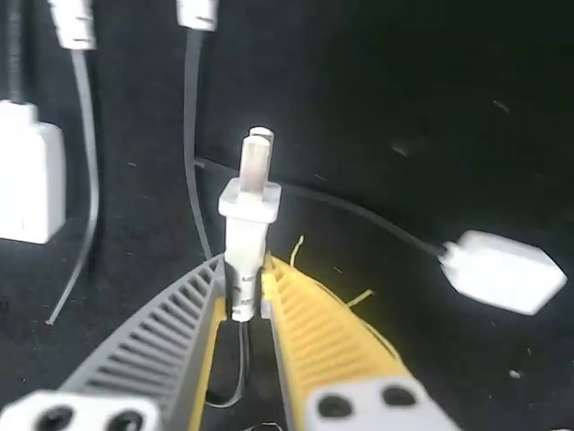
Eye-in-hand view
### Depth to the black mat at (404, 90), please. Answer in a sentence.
The depth is 16.3cm.

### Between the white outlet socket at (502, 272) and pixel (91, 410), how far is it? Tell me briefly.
~18.3cm

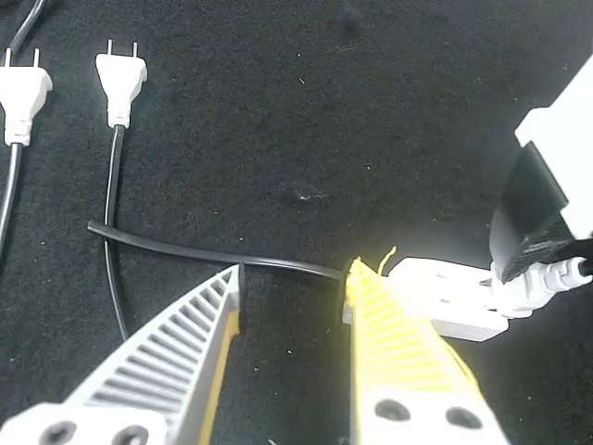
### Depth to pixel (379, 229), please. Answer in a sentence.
The depth is 21.4cm.

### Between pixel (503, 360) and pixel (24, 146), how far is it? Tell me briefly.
~24.1cm

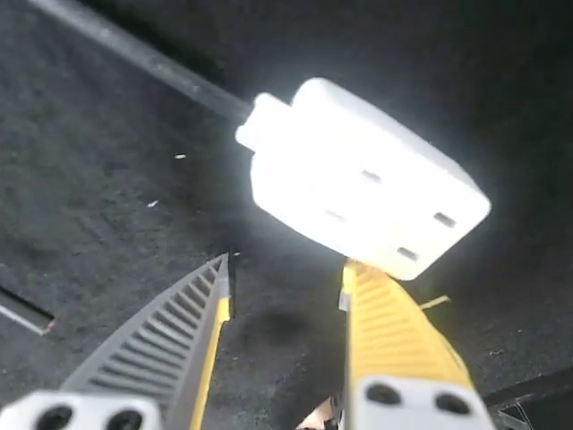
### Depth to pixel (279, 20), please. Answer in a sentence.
The depth is 8.7cm.

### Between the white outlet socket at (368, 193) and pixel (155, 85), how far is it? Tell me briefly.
~5.6cm

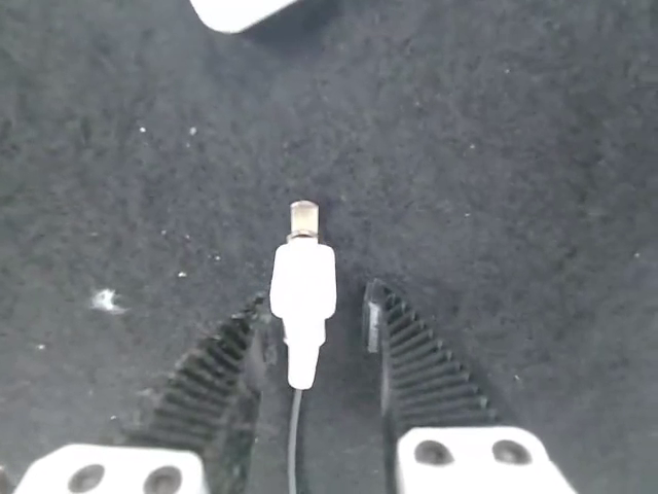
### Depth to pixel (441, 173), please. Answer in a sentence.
The depth is 11.4cm.

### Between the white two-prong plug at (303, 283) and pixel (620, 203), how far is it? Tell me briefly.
~8.4cm

